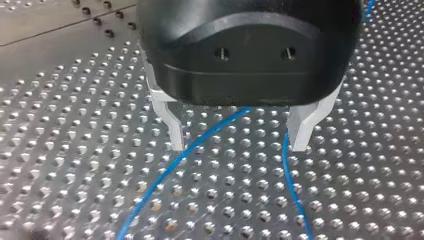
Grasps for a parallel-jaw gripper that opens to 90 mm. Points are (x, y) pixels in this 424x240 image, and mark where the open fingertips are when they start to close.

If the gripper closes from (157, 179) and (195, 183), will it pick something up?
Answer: Yes

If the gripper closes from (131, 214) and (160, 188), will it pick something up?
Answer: No

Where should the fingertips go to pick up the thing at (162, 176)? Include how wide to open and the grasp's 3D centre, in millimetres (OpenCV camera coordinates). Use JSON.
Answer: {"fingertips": [[162, 158], [190, 185]], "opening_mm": 33, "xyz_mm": [-31, 33, 241]}

